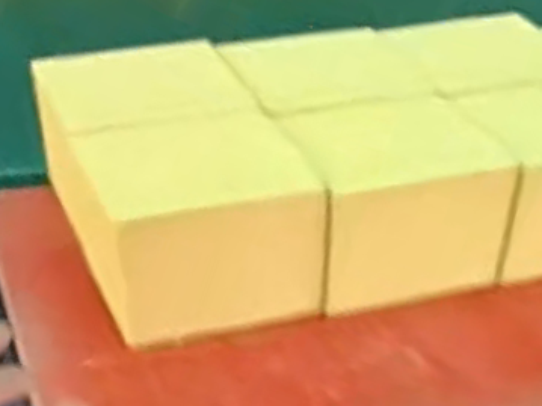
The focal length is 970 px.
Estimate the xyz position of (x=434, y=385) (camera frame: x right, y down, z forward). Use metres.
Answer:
(0.118, 0.134, 0.726)

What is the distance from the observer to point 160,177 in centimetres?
66.9

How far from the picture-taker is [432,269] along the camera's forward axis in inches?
30.88

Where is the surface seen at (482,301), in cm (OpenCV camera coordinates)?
(16.9, 8.0, 80.7)

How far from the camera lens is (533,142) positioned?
78.1 centimetres

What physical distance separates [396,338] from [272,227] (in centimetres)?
14.7

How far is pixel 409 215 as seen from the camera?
0.74 meters

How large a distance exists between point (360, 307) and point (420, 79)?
207 mm

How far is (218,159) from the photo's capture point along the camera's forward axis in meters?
0.70

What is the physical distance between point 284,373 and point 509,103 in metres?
0.30

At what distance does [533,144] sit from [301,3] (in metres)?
0.81

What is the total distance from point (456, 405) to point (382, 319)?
9.2 centimetres

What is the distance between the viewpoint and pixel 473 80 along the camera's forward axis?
33.61 inches

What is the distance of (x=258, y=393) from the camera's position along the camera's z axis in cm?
68.6

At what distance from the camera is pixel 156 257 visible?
0.66 m

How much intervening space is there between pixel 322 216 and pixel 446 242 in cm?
12.1

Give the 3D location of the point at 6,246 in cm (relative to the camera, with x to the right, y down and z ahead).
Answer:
(-21.2, 3.5, 76.0)

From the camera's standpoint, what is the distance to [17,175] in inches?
33.15
